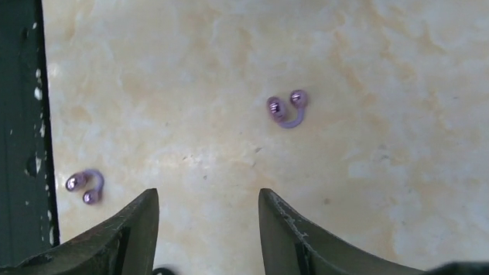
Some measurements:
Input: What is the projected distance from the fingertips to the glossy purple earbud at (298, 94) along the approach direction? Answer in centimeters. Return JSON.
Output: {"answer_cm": 10.6}
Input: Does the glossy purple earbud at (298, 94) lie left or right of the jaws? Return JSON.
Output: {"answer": "right"}
